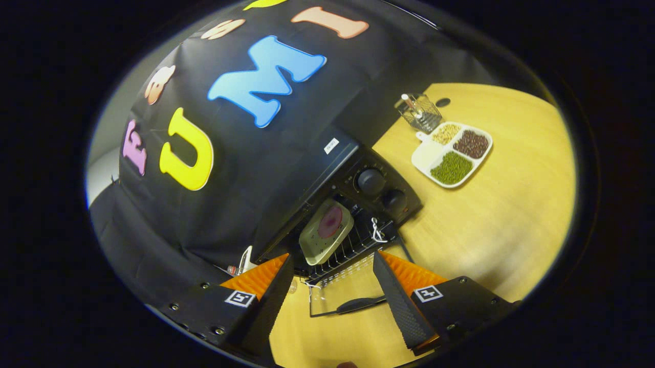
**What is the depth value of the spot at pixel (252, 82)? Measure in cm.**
35.3cm

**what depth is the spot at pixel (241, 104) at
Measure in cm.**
38.8cm

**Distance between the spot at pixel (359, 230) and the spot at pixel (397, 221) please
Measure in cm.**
7.3cm

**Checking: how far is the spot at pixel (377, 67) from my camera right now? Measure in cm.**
35.6cm

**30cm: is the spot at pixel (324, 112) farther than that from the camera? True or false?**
True

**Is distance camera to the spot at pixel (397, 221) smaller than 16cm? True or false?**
False

